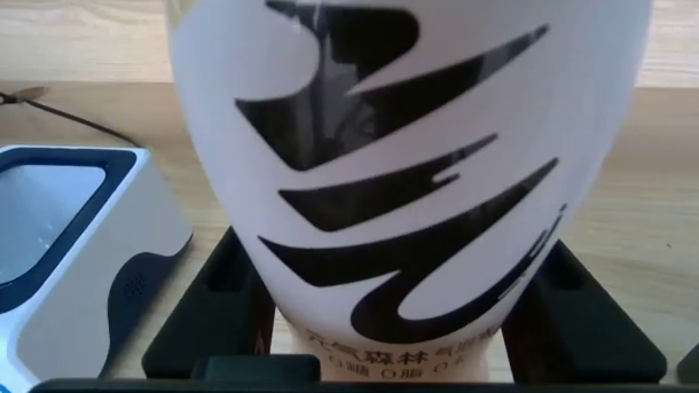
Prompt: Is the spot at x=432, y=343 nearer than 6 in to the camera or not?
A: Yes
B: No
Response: A

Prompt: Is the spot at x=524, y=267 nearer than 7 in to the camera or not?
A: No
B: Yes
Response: B

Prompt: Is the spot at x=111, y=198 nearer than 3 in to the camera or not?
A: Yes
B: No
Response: B

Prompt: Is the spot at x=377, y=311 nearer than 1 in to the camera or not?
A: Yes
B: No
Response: B

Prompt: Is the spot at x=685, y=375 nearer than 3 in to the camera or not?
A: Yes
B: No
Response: B

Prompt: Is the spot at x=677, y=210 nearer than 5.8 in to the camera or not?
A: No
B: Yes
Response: A

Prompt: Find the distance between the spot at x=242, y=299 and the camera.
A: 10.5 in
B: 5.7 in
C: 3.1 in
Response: C

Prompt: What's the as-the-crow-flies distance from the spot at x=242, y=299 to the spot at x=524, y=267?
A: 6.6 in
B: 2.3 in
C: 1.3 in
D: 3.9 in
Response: B

